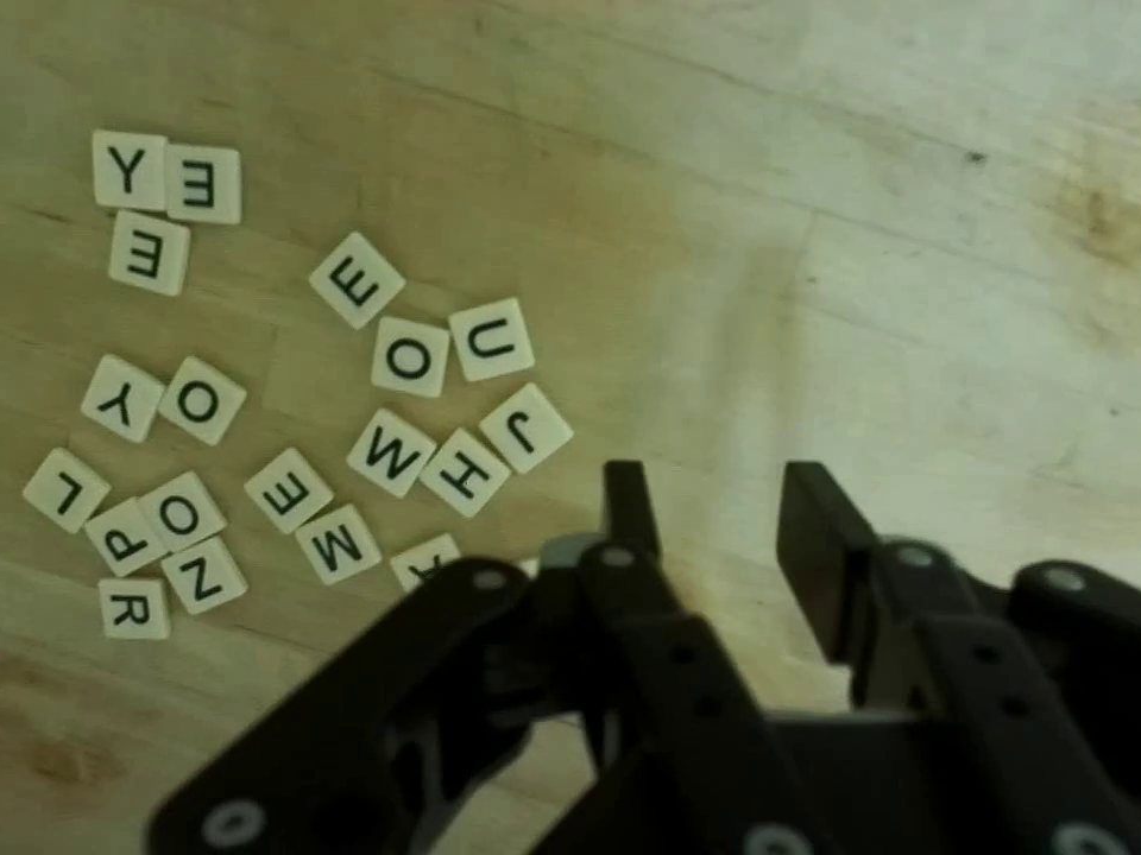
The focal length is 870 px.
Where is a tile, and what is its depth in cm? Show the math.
Location: (69, 488)
Endpoints: (38, 468), (93, 510)
Span in pixels = sqrt((93 - 38)^2 + (510 - 468)^2) = 69 px
Physical span: about 1.9 cm
Distance from the camera = focal length * physical span / span in pixels = 870 * 1.9 / 69 = 24.0 cm
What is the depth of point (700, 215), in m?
0.219
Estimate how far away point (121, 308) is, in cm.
23.7
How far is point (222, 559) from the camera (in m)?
0.248
